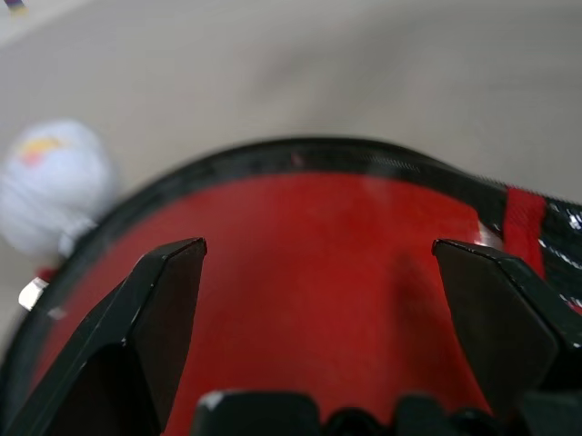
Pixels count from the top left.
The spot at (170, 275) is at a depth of 7.4 cm.
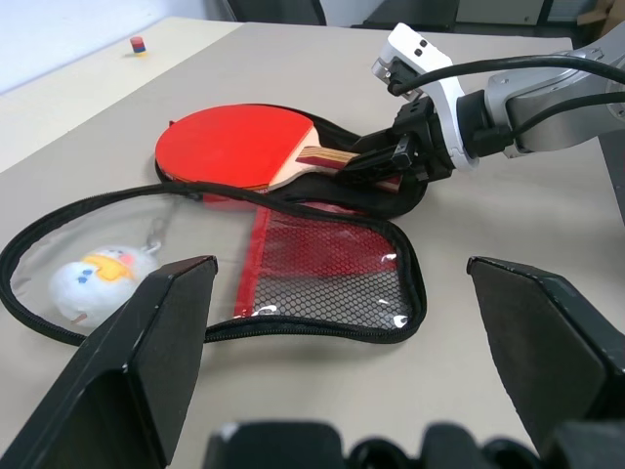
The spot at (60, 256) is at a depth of 28.6 cm.
